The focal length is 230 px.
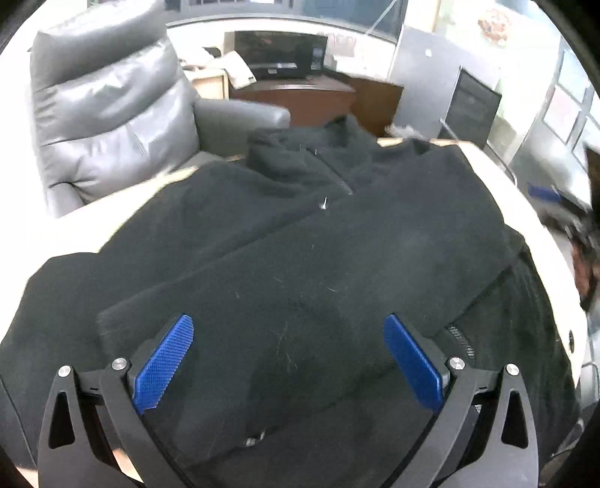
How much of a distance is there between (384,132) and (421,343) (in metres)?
1.92

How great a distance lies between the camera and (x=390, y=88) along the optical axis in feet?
4.13

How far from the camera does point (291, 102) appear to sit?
1112 mm

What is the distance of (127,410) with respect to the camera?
0.04 meters

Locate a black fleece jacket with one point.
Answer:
[300, 263]

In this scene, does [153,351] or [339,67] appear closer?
[153,351]

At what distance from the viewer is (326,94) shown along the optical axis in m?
1.12

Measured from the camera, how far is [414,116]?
1.51 m

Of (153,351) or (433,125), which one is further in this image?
(433,125)

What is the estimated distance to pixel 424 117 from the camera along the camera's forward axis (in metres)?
1.43

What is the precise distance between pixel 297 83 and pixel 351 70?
463mm

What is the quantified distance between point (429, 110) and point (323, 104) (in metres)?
0.97

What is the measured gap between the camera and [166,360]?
7.9 centimetres

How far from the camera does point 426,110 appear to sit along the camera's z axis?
137.8cm

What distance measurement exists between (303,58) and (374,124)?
29.58 inches

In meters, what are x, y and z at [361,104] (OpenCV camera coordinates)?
(0.491, -0.981, 1.321)

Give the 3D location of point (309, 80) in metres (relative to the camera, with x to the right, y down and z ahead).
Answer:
(0.122, -1.046, 1.168)
